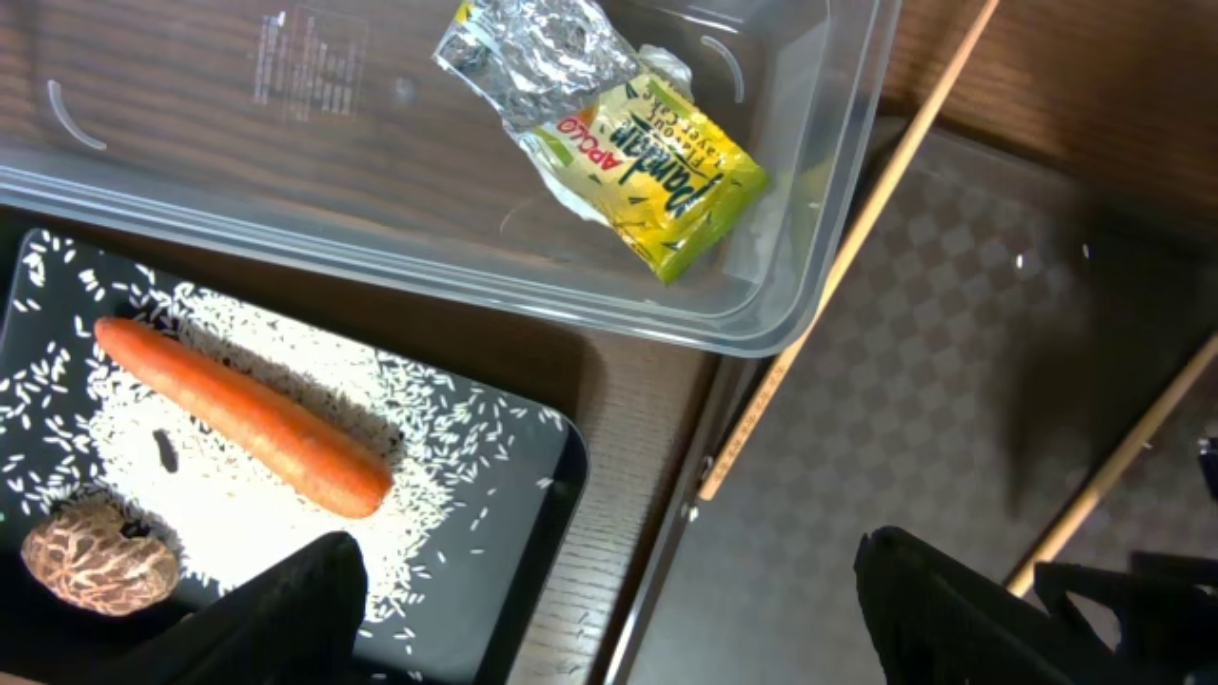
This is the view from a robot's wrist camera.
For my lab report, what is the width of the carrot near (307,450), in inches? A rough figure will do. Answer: 1 in
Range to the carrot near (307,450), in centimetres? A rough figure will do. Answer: 26 cm
